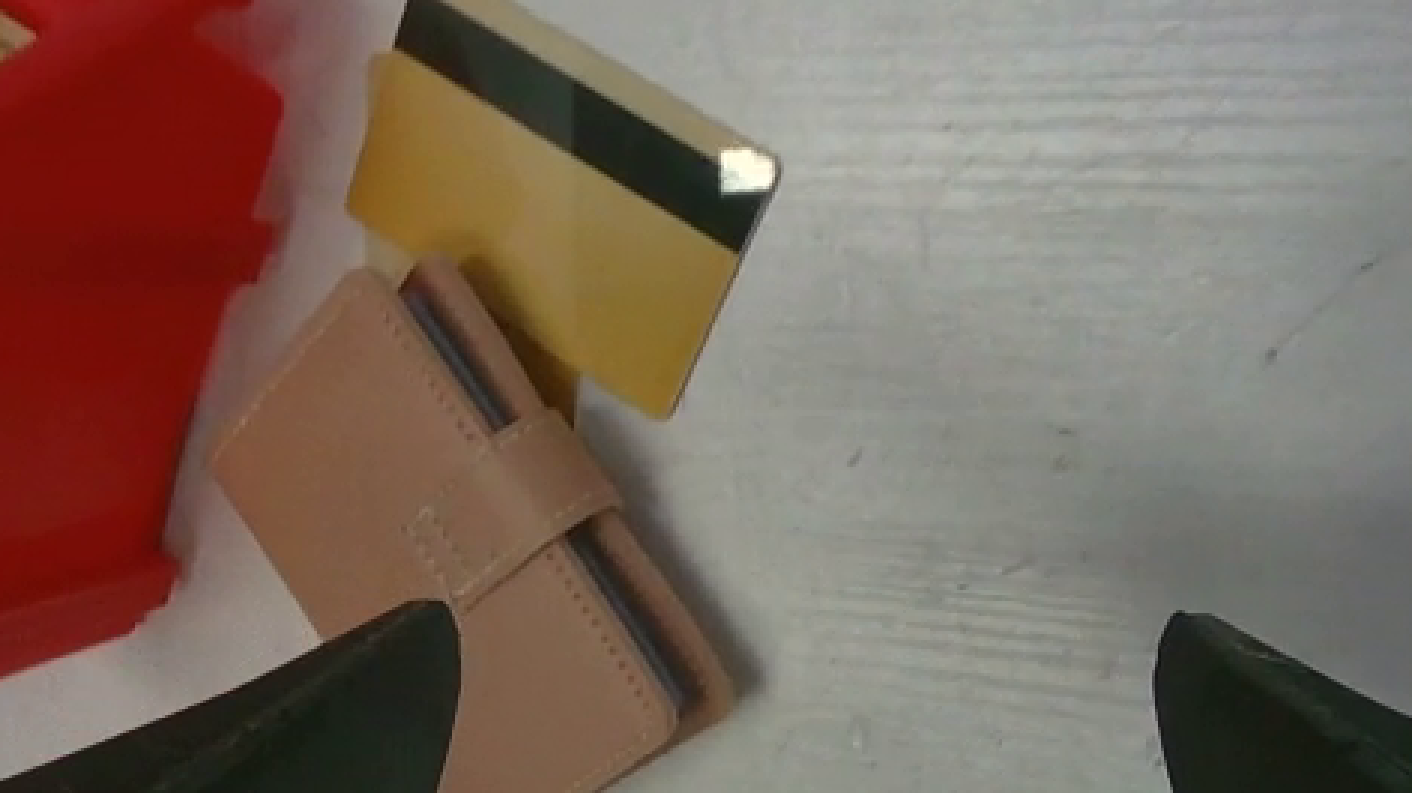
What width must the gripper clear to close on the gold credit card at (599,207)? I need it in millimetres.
It measures about 53 mm.
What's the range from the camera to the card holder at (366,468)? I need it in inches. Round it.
Somewhere near 9 in.
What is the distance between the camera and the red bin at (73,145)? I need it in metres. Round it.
Approximately 0.20 m.
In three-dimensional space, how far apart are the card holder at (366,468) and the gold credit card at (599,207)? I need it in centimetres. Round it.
~7 cm
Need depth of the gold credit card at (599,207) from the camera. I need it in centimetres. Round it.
It's roughly 22 cm from the lens.
